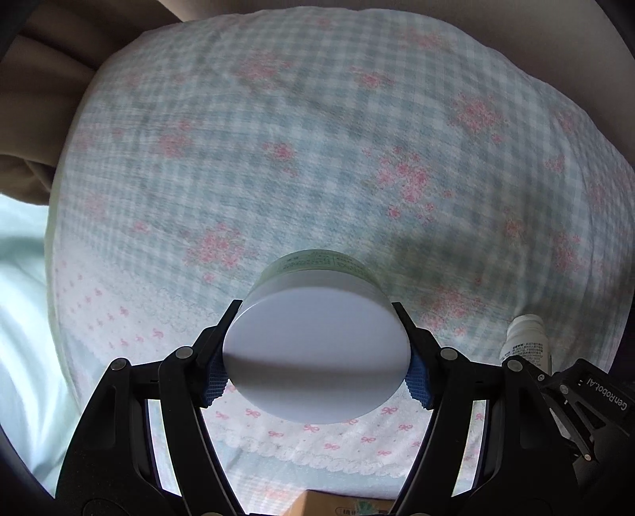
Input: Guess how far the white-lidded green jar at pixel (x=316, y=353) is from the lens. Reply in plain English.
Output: It's about 7.2 centimeters away.
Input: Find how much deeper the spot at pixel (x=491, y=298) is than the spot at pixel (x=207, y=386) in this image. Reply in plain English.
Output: I'd say 10.8 centimeters.
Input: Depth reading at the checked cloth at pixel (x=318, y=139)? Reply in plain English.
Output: Close to 18.0 centimeters.
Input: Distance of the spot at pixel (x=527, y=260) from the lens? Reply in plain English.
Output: 16.1 centimeters.
